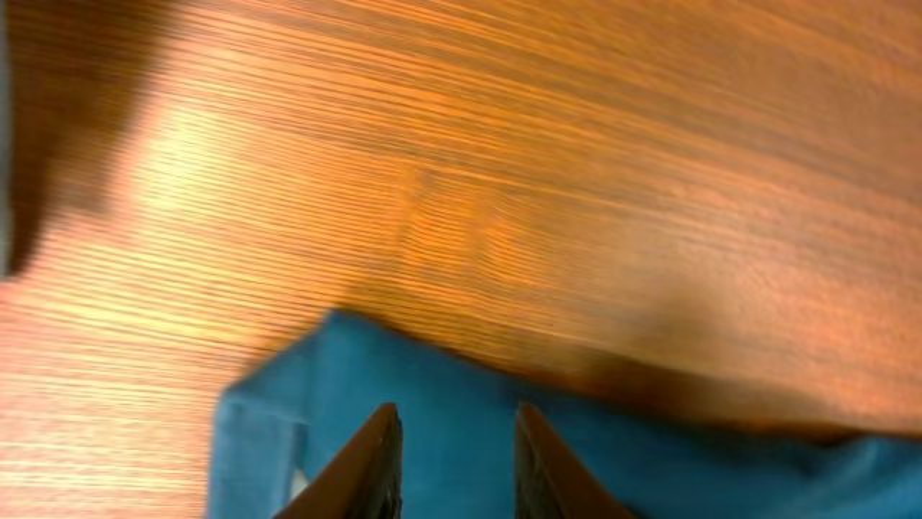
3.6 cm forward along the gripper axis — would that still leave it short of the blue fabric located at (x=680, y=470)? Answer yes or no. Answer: Yes
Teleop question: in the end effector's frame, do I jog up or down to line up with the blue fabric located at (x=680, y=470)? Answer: Move the gripper down.
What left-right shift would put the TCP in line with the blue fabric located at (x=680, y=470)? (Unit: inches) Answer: Probably 4.2 in right.
